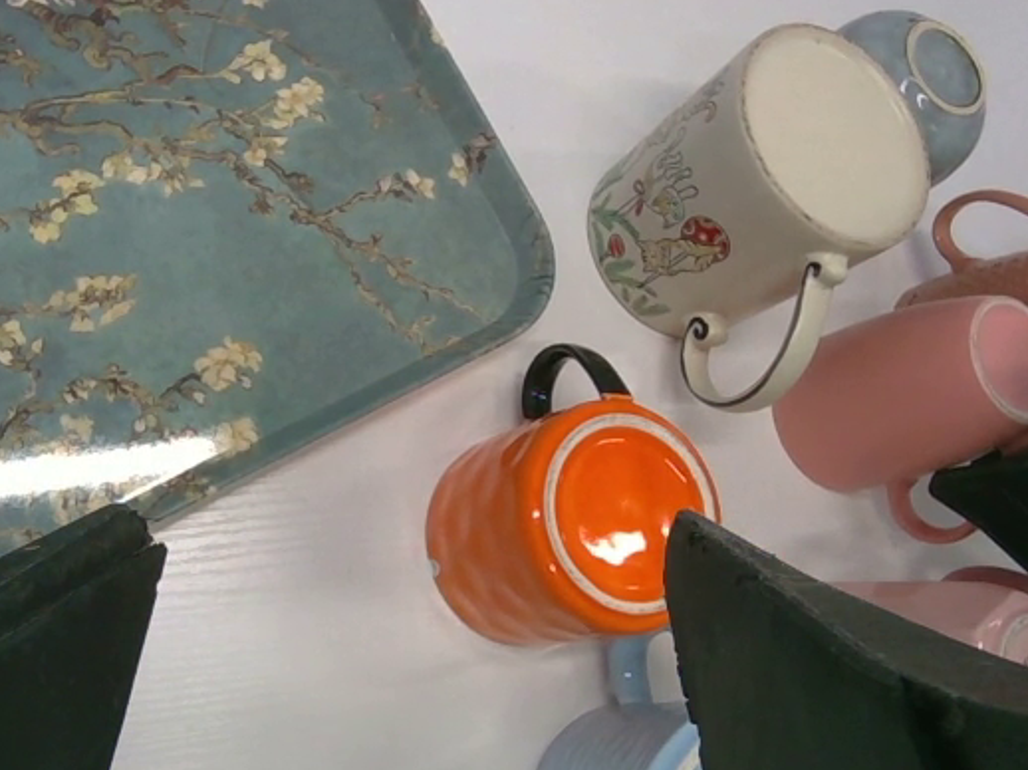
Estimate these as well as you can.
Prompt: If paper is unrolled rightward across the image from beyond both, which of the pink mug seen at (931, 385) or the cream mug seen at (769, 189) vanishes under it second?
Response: The pink mug.

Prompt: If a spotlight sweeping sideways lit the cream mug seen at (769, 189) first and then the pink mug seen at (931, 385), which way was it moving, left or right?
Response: Right.

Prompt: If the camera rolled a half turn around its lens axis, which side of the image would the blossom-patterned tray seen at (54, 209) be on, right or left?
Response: Right.

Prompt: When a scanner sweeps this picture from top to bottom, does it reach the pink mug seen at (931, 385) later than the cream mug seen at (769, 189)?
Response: Yes.

